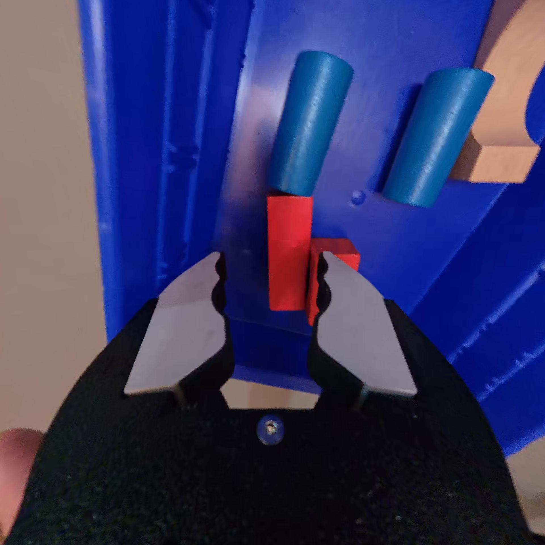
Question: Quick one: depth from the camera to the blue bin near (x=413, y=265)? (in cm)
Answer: 18.3 centimetres

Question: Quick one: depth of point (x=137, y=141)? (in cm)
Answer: 6.4 centimetres

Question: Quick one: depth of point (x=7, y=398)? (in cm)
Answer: 27.4 centimetres

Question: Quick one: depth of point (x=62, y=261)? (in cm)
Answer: 18.6 centimetres

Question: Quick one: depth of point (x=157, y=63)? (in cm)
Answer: 6.3 centimetres

